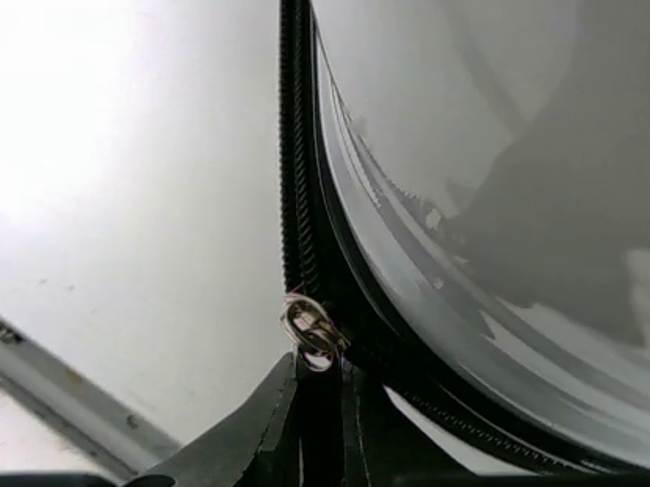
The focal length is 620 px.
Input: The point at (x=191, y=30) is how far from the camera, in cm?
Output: 28.4cm
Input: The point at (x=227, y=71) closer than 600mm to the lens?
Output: Yes
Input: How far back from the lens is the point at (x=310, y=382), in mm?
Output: 128mm
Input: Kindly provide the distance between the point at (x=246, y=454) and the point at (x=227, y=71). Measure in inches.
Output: 8.6in
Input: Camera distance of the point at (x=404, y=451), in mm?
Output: 86mm
